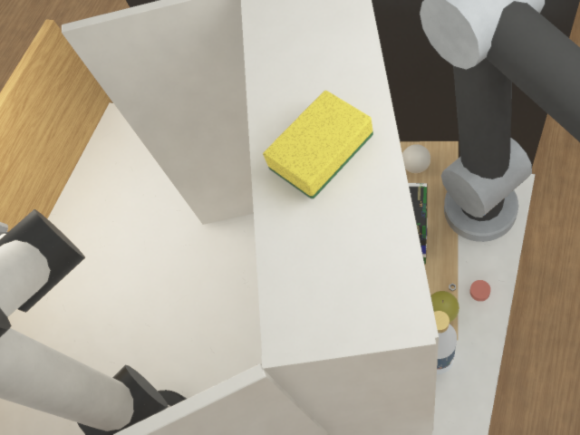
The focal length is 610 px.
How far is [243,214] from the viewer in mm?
1335

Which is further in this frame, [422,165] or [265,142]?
[422,165]

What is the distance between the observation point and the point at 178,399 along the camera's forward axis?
3.778 ft

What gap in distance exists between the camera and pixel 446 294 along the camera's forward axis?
3.673 feet

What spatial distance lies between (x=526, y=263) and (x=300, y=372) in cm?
152.1

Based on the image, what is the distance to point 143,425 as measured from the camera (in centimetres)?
56.9

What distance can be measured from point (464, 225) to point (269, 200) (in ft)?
2.146

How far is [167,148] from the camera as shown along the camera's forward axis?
1.093m

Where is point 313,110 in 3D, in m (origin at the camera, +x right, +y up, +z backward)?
(0.025, 0.115, -0.656)

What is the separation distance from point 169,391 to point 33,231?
47.0cm

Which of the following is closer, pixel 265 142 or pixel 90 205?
pixel 265 142

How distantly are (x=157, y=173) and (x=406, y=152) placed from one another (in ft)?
1.905

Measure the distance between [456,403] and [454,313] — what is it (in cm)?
16.0

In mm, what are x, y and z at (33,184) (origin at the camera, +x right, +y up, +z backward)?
(-568, 74, -1383)

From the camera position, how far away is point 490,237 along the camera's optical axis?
118.8cm

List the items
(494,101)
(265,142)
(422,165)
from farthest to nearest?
(422,165) > (494,101) > (265,142)

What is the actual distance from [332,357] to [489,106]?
52.3 centimetres

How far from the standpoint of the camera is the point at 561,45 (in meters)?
0.739

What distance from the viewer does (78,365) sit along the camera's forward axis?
828mm

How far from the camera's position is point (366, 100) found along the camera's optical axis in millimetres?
686

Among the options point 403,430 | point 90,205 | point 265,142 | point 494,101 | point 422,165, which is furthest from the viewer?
point 90,205

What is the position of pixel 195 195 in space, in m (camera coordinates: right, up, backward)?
(-0.190, 0.045, -1.242)
